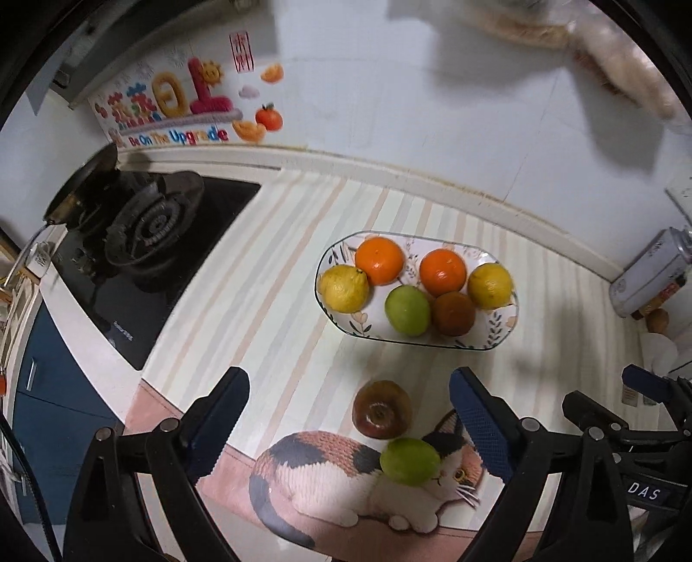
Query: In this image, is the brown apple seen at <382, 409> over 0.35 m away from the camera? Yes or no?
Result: No.
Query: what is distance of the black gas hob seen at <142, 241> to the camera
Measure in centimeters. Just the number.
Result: 39
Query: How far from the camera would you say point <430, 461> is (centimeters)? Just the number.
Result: 22
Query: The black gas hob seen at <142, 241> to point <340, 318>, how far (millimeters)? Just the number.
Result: 410
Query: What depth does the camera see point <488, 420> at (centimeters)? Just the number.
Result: 7
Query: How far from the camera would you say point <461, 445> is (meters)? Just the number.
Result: 0.26
